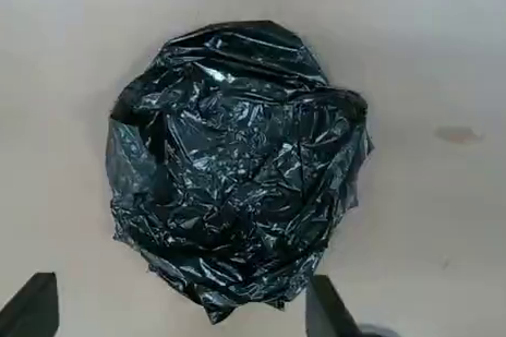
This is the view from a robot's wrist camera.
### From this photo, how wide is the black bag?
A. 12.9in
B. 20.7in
A

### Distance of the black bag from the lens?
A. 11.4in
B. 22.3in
B

